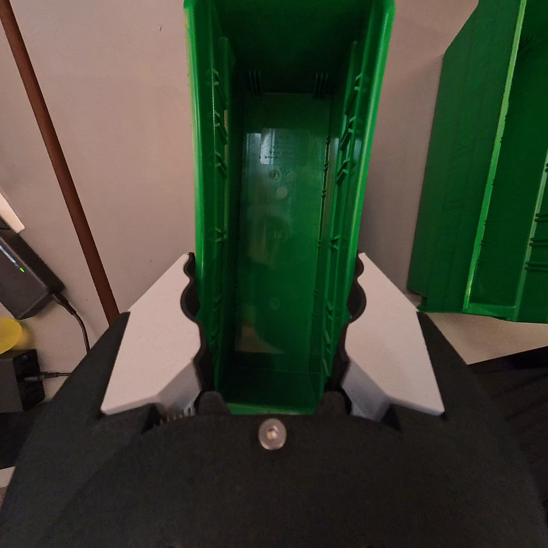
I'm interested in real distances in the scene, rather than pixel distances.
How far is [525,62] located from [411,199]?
17.2 cm

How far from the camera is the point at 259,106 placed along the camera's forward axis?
0.619 ft

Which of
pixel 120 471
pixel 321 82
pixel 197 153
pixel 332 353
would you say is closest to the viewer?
pixel 120 471

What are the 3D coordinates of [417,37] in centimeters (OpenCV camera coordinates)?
(15.8, -26.1, 25.4)

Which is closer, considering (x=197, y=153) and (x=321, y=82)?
(x=197, y=153)

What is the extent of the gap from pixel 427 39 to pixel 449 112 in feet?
0.326

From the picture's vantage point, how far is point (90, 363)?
0.068 metres

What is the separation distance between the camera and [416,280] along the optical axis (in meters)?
0.261

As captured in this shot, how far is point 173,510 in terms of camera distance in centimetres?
4.0

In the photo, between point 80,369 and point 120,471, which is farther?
point 80,369

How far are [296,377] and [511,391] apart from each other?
321 millimetres

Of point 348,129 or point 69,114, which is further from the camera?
point 69,114

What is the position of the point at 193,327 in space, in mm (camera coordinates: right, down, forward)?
(-28, 19, 79)

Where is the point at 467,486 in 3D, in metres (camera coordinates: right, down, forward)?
(0.038, 0.041, 0.045)

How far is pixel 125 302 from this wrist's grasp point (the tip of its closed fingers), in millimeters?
241

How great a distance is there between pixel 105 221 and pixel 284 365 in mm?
271

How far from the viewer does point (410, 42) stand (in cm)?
25.4

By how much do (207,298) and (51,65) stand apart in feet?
1.174

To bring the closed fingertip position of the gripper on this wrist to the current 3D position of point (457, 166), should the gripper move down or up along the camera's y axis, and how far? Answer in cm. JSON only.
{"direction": "up", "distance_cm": 8.2}

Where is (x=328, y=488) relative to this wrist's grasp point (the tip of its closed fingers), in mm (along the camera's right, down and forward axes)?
(10, 54, -110)

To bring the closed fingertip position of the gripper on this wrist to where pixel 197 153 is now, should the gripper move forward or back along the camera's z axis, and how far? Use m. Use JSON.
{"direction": "back", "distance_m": 0.033}

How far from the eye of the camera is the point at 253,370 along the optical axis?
19.9 cm

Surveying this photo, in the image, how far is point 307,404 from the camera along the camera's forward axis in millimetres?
167

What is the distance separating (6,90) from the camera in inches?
10.42

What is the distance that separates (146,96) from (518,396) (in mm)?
599

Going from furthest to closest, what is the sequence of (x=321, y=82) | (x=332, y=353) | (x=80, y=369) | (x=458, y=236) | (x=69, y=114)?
(x=69, y=114)
(x=458, y=236)
(x=321, y=82)
(x=332, y=353)
(x=80, y=369)

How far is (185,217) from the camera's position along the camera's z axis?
0.280 meters
